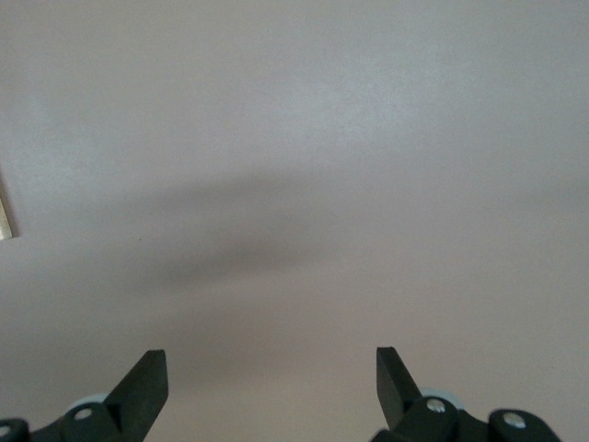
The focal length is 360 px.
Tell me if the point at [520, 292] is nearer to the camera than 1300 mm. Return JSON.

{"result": true}

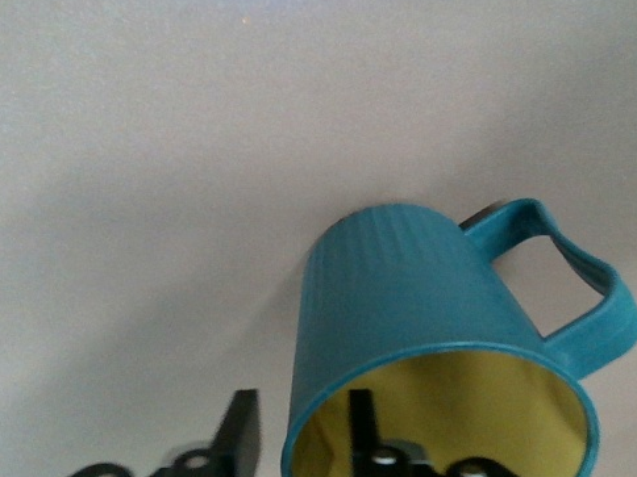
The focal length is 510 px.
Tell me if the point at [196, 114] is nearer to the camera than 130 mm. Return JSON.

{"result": false}

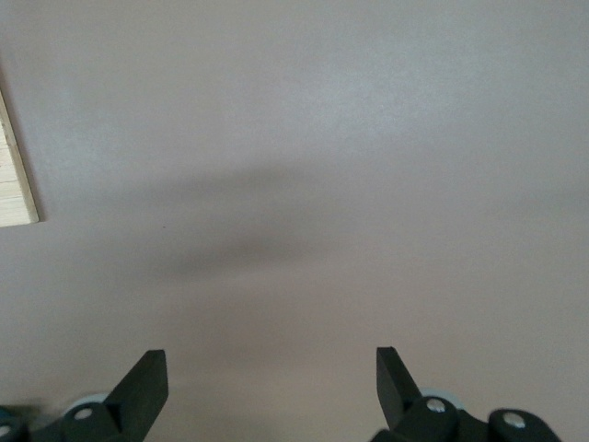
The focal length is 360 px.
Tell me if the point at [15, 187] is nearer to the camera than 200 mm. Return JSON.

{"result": false}

